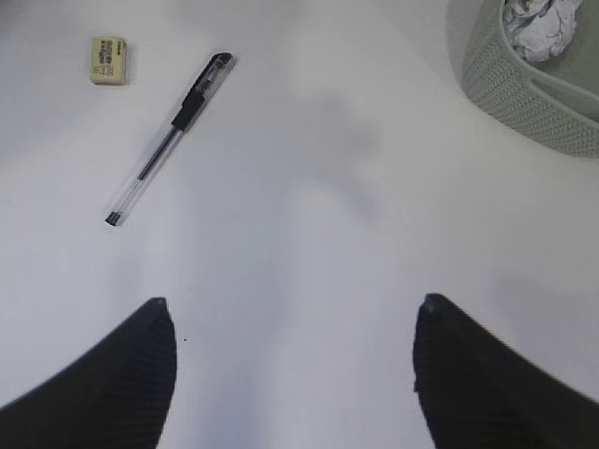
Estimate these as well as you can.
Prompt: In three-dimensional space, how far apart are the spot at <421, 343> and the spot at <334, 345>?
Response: 240 mm

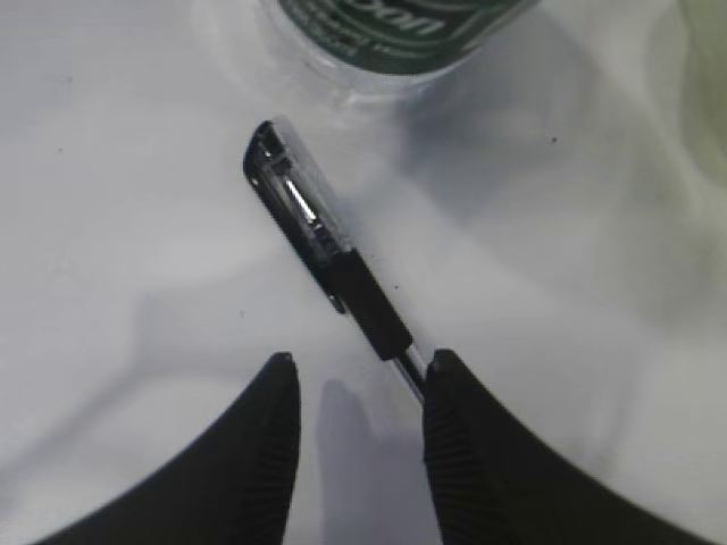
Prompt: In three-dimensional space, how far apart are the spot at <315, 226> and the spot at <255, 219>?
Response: 17 mm

